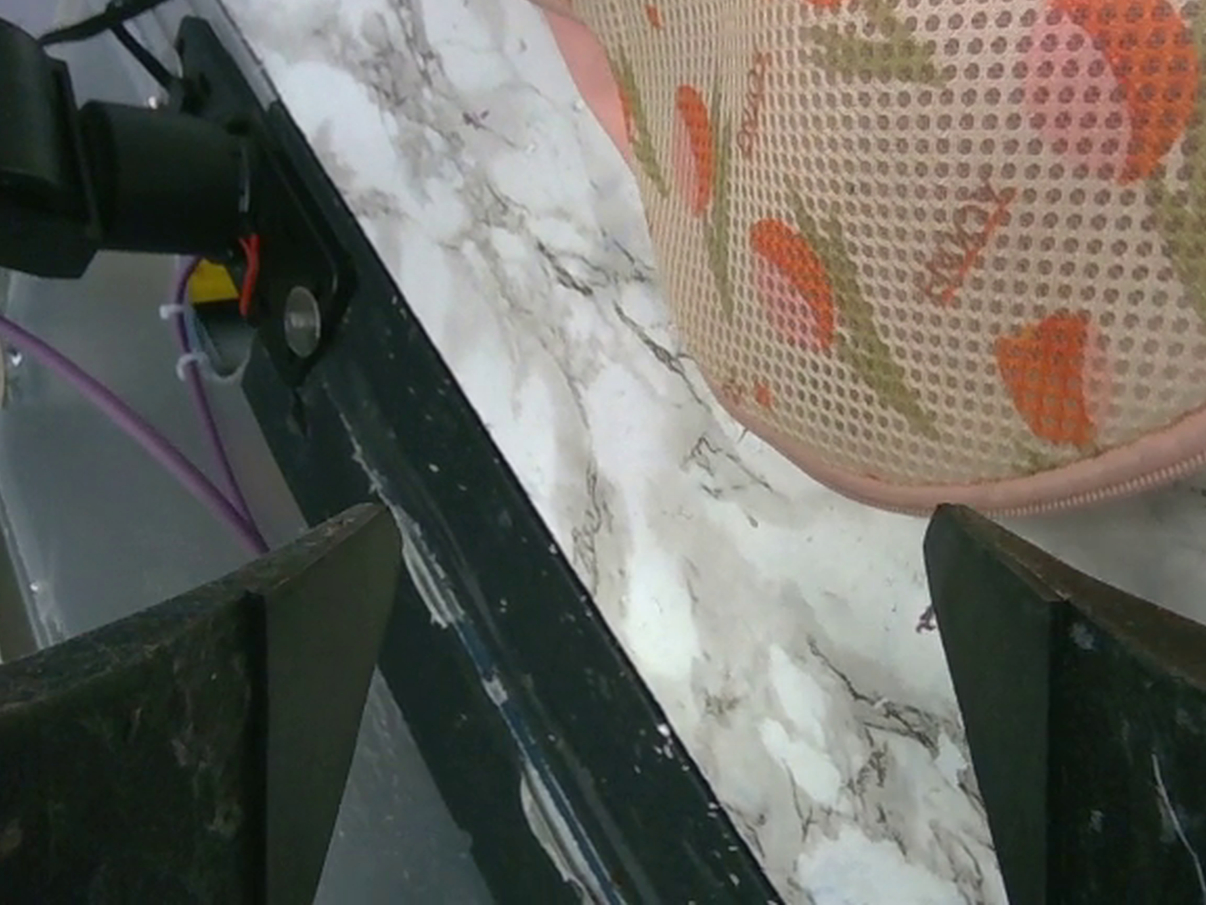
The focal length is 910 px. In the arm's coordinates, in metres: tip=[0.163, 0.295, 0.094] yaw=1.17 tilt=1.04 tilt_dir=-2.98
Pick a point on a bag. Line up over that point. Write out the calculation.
Bag: at (1087, 160)
Where the gripper would land: (809, 489)
Offset right in the picture ≈ 0.058 m
Offset up in the picture ≈ 0.055 m
Picture right, in the arm's axes = (cos(yaw), sin(yaw)) = (cos(1.17), sin(1.17)) = (0.390, 0.921)
Picture up, in the arm's axes = (-sin(yaw), cos(yaw)) = (-0.921, 0.390)
Move = offset right × picture right + offset up × picture up = 0.058 × (0.390, 0.921) + 0.055 × (-0.921, 0.390) = (-0.028, 0.075) m
Target = tip + move = (0.163, 0.295) + (-0.028, 0.075) = (0.135, 0.370) m
Length of the move = √((-0.028)² + 0.075²) = 0.080 m
Lined up before moving (within 0.02 m)? 0.080 ≥ 0.02, so no
